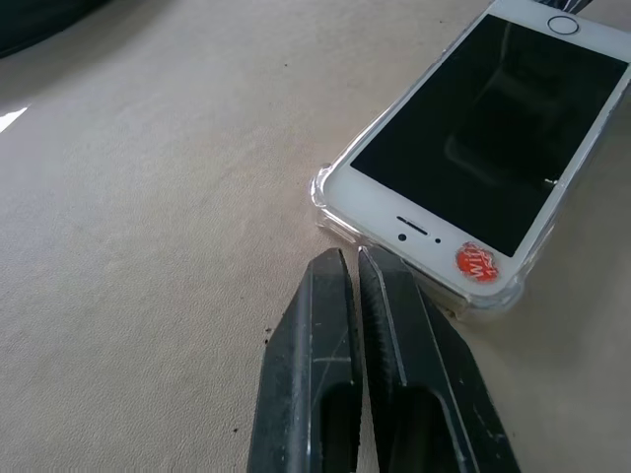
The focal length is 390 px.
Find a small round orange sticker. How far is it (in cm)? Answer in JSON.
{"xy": [475, 263], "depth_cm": 9.4}
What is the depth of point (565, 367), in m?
0.094
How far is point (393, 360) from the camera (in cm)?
6.5
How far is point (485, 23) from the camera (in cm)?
15.4
